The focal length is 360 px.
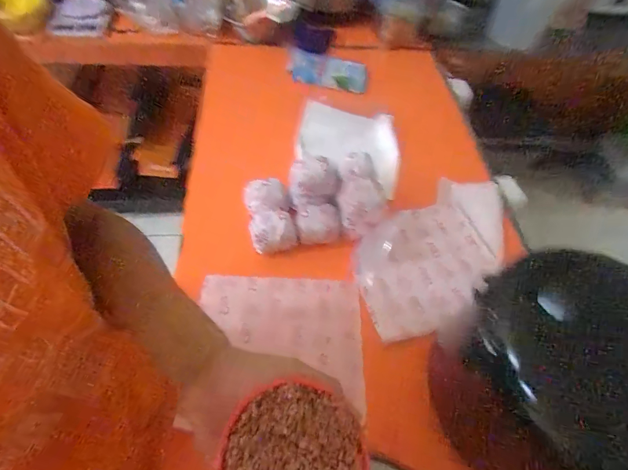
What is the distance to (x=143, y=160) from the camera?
1.563 m

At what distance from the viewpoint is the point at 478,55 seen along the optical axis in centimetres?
109.3

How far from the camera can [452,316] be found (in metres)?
0.602

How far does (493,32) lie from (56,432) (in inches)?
50.57

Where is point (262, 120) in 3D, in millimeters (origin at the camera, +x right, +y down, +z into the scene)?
(-173, -383, 1202)

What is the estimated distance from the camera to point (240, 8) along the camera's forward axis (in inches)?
40.02

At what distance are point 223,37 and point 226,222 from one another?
0.721 metres

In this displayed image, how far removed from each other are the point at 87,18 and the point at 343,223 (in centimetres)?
103.0

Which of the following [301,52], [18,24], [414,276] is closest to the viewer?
[414,276]

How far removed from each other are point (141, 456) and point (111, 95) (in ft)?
4.162

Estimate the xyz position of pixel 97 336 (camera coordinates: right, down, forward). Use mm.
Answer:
(-262, 122, 434)

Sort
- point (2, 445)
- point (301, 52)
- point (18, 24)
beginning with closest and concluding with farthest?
point (2, 445) → point (301, 52) → point (18, 24)

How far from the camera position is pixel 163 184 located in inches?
63.14

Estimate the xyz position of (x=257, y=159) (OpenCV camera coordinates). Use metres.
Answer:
(-0.205, -0.275, 1.305)

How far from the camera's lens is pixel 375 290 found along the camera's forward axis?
65.1 cm

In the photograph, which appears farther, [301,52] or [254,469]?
[301,52]

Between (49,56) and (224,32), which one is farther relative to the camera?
(49,56)

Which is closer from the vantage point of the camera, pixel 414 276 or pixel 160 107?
pixel 414 276

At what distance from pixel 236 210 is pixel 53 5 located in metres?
0.843

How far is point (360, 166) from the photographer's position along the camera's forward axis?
688 millimetres

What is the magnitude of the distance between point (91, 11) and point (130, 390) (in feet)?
3.728

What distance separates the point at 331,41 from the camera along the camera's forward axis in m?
1.094

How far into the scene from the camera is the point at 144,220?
4.745ft
